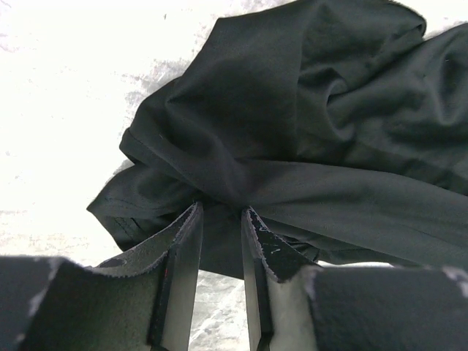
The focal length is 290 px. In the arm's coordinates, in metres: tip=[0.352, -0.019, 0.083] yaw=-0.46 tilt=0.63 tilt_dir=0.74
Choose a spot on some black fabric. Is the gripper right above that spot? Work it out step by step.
Black fabric: pixel (316, 113)
Where the gripper would land: (212, 194)
Offset right in the image ~ 0.079 m
Offset up in the image ~ 0.045 m
Image right, in the arm's axes = (cos(yaw), sin(yaw)) = (cos(-0.46), sin(-0.46)) = (0.896, -0.444)
Image up, in the arm's axes = (-sin(yaw), cos(yaw)) = (0.444, 0.896)
Move = offset right * image right + offset up * image up = 0.079 * (0.896, -0.444) + 0.045 * (0.444, 0.896) = (0.091, 0.005) m
Target = tip + move = (0.352, -0.019) + (0.091, 0.005) = (0.443, -0.014) m
Length of the move = sqrt(0.091**2 + 0.005**2) = 0.091 m
Lined up (within 0.02 m)? 0.091 >= 0.02, so no
